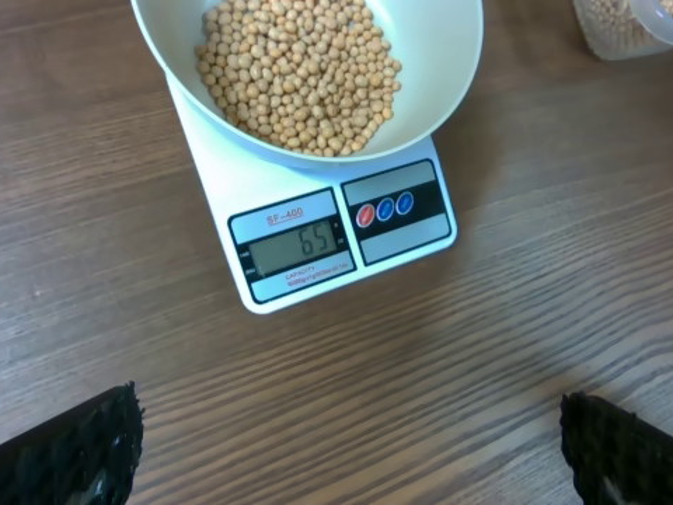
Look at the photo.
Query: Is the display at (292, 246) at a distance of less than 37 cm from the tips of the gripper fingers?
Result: yes
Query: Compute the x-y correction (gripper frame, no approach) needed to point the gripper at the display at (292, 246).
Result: 4.3 cm to the left, 4.7 cm down
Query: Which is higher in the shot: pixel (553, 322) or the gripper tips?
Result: pixel (553, 322)
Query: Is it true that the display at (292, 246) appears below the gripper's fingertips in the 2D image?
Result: no
